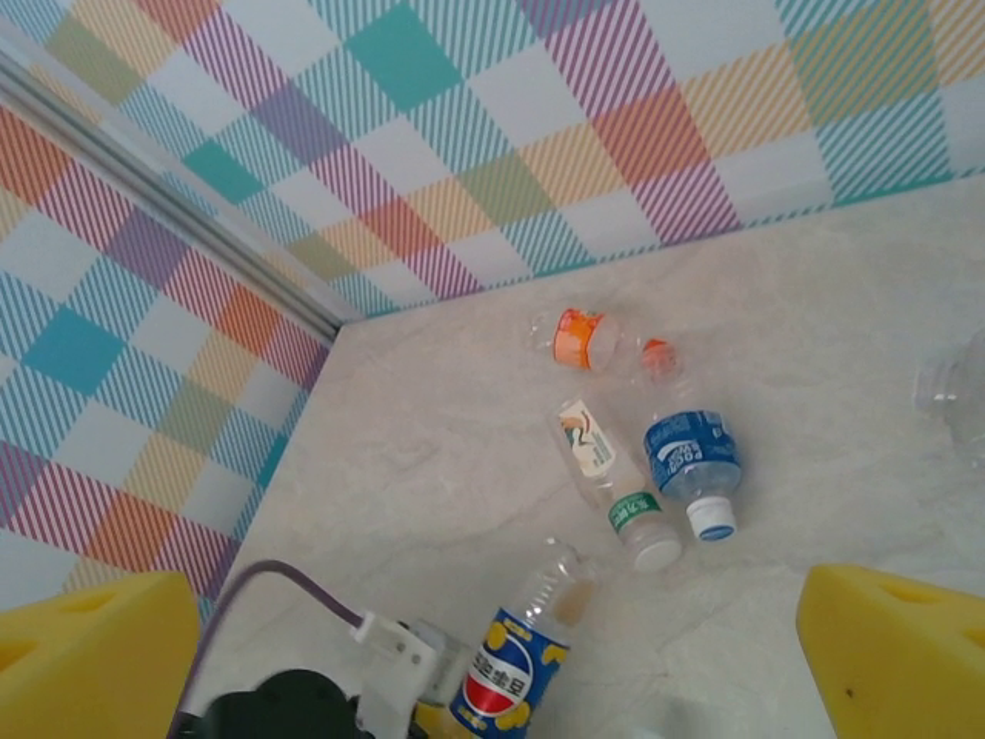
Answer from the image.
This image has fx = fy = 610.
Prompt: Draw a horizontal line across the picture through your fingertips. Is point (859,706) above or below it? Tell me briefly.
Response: Point (859,706) appears below the fingertips in the picture.

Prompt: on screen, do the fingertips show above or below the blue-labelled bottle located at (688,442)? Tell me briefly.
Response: In the picture, the fingertips are below the blue-labelled bottle located at (688,442).

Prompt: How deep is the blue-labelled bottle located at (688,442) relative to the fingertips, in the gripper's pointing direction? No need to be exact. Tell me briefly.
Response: Something like 0.31 m.

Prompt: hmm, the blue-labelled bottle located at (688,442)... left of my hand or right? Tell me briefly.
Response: The blue-labelled bottle located at (688,442)? right.

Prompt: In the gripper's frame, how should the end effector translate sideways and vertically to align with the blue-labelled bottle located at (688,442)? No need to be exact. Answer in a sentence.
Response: Go 0.15 m right and 0.17 m down.

